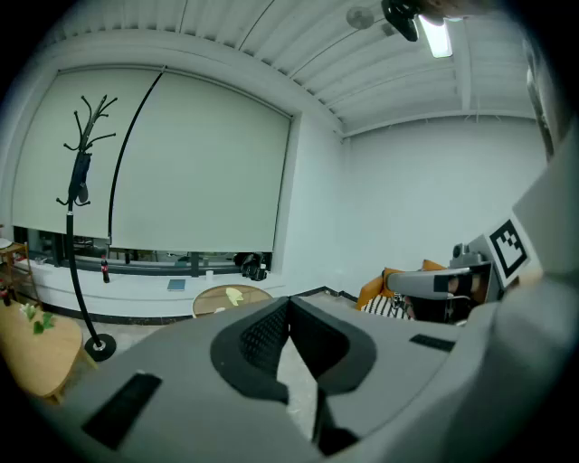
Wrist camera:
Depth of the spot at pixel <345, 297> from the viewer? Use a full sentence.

The distance from the camera to the spot at pixel <345, 297> is 198 cm.

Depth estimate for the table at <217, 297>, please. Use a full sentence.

The depth at the table at <217, 297> is 99 cm.

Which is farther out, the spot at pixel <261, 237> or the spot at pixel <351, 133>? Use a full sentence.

Between the spot at pixel <261, 237> and the spot at pixel <351, 133>, the greater distance from the camera belongs to the spot at pixel <351, 133>.

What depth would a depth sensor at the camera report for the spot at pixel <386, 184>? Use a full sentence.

Seen from the camera, the spot at pixel <386, 184> lies at a depth of 164 cm.

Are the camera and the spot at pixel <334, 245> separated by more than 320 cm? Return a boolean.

False

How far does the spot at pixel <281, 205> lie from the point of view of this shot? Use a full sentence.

The spot at pixel <281, 205> lies at roughly 167 cm from the camera.

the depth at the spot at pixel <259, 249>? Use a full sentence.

The spot at pixel <259, 249> has a depth from the camera of 160 cm.

